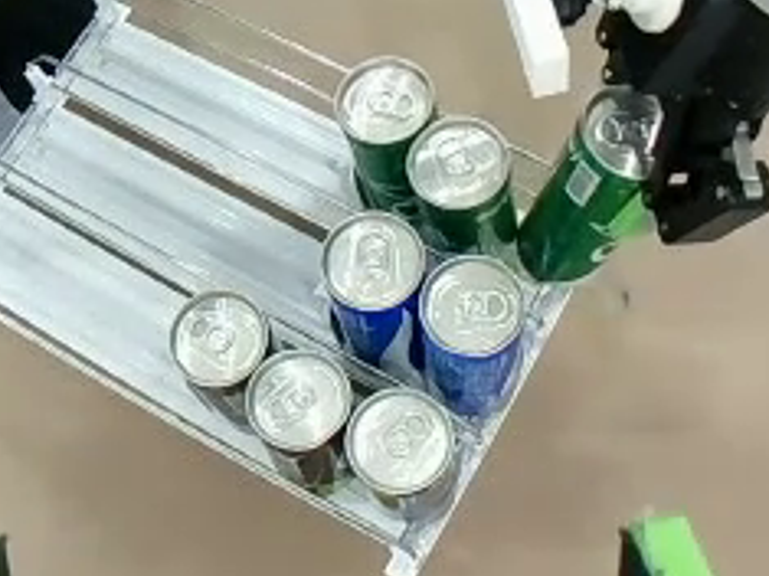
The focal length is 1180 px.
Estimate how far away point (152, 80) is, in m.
0.789
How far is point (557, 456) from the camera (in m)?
0.664
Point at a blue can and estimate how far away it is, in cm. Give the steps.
Pixel: (469, 292)
Endpoints: (422, 333), (520, 339)
Size in pixels = sqrt((520 - 422)**2 + (339 - 333)**2) = 98 px
True size ~ 4.7 cm
Distance = focal length * true size / size in pixels = 1180 * 4.7 / 98 = 56.6 cm
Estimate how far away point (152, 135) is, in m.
0.772
